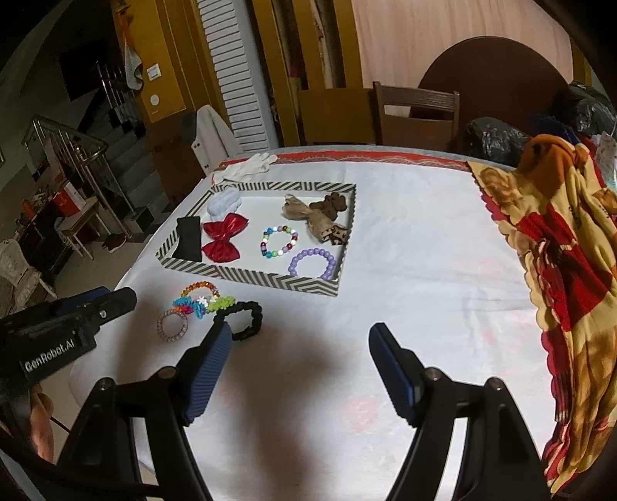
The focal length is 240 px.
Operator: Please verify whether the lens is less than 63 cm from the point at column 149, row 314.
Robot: yep
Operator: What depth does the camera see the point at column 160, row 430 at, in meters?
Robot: 0.046 m
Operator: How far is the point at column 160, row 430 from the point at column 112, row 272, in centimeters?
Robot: 229.8 cm
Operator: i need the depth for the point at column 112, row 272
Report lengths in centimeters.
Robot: 165.3 cm
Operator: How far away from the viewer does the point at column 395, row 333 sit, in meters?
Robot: 0.258 m
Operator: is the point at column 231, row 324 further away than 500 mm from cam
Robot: nope
